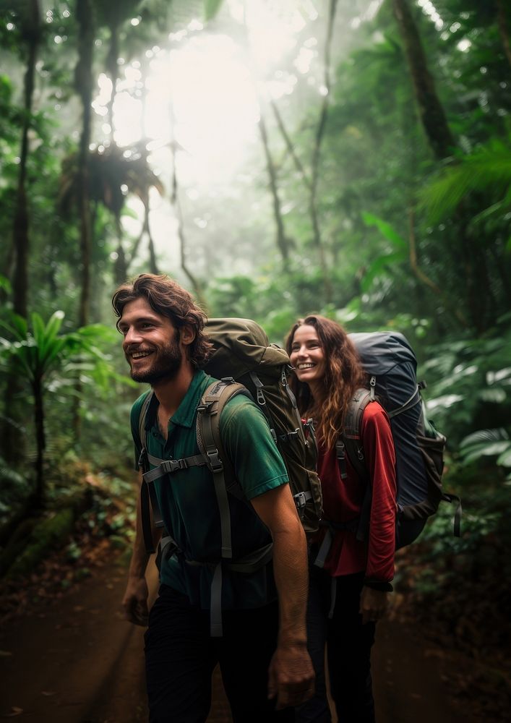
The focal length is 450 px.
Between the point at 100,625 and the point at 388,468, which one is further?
the point at 100,625

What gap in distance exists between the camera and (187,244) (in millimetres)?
29312

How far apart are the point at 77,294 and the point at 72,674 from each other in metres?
7.51

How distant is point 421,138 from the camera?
802 cm

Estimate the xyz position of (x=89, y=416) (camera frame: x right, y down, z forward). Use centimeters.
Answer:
(-273, 91, 745)

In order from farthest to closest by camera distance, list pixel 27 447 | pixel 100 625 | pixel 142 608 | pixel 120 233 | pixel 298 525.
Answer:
pixel 120 233
pixel 27 447
pixel 100 625
pixel 142 608
pixel 298 525

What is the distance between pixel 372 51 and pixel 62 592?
991 centimetres

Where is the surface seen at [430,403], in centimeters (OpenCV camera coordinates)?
(183, 44, 474)

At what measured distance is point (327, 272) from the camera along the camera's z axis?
10.4 m

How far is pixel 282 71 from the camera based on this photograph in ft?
53.6

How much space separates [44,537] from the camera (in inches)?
193

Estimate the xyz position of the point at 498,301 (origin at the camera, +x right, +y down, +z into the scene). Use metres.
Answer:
(3.43, -0.84, 6.41)

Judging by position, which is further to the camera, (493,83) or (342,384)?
(493,83)

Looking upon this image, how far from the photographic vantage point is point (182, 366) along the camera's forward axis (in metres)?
1.90

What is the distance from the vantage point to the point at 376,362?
8.29 ft

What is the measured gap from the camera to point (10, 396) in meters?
6.11

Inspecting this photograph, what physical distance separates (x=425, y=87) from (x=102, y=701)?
7.34 meters

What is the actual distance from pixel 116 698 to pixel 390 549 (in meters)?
2.28

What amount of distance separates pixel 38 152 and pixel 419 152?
7115mm

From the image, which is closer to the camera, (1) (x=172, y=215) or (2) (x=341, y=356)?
(2) (x=341, y=356)

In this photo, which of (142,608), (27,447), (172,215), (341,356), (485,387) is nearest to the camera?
(142,608)

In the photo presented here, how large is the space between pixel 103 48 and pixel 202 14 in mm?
3497

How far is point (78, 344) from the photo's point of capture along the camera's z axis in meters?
4.79
